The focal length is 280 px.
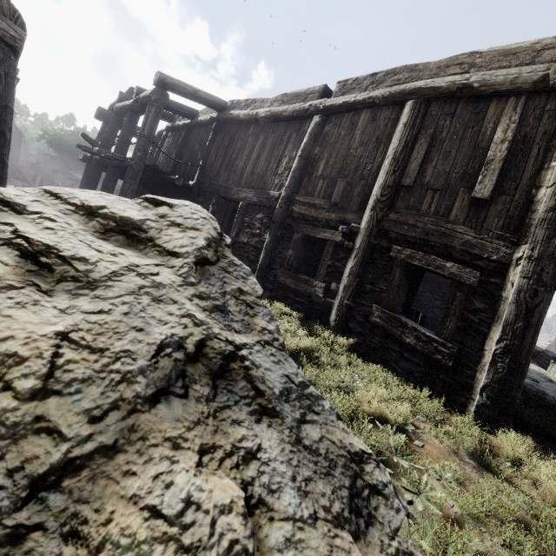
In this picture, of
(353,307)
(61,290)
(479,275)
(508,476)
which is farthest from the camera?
(353,307)

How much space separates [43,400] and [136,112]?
11.9 metres

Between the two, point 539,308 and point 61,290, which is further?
point 539,308

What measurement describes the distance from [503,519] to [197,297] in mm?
2901

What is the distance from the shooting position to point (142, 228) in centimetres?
147

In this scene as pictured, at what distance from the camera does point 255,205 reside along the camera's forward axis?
25.6ft

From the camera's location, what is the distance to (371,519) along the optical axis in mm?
895

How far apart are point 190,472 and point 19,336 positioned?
57 cm

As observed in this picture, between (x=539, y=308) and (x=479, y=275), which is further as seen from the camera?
(x=479, y=275)

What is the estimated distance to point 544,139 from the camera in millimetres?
3895

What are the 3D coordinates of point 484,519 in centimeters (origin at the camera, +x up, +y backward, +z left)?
(-183, -211, -156)

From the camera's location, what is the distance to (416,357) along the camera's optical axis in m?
4.45

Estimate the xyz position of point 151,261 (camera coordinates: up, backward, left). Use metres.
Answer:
(0.08, -1.32, 0.60)

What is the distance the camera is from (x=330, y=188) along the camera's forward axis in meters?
6.22

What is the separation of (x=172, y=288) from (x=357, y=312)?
4.51m

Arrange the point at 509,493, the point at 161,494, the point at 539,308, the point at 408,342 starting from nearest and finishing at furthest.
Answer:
the point at 161,494 < the point at 509,493 < the point at 539,308 < the point at 408,342

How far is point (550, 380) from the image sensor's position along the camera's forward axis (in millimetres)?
11180

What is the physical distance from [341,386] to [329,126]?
19.3 feet

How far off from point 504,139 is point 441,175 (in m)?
0.89

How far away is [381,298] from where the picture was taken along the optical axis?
4.99m

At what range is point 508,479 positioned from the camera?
2.70 metres

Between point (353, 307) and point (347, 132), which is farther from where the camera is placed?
point (347, 132)

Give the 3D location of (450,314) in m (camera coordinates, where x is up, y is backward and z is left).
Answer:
(-0.55, -4.24, -2.63)
